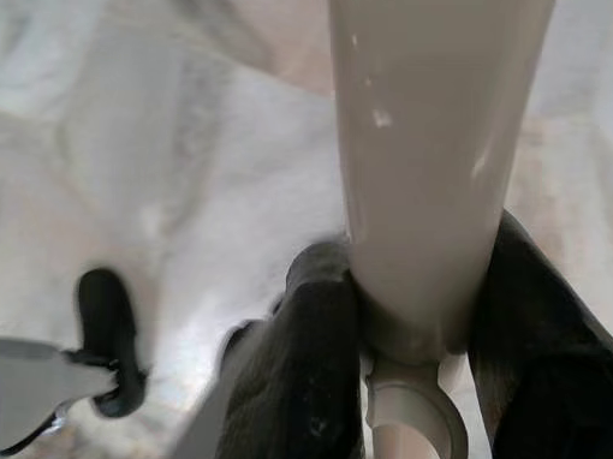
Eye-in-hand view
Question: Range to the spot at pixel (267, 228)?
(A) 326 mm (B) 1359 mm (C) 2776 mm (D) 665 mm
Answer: D

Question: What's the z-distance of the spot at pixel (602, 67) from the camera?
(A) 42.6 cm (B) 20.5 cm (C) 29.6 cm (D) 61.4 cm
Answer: D

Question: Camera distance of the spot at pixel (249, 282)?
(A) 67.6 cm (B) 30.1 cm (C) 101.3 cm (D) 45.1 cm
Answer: A

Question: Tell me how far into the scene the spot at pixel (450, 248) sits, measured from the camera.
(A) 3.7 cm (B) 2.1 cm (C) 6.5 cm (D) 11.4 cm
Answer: C

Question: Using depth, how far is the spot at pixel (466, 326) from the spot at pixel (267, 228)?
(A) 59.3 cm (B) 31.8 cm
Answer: A

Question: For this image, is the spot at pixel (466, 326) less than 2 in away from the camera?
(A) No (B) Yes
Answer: A

